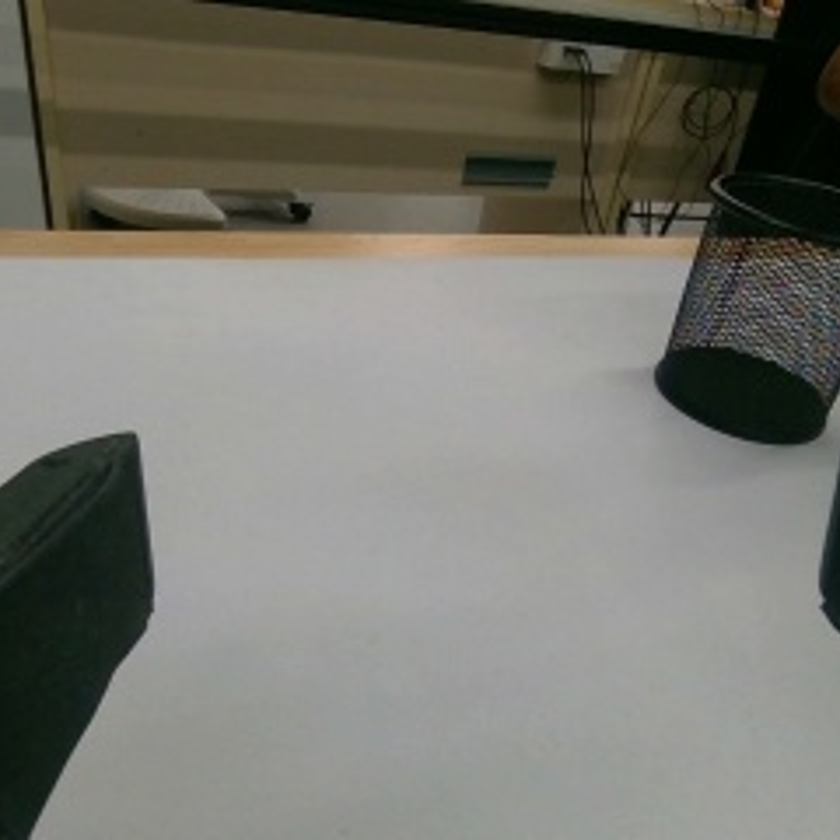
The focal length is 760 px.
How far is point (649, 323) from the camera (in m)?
0.439
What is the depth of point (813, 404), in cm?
33.6
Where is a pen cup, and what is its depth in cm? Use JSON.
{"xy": [806, 250], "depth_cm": 29.9}
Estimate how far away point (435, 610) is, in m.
0.232
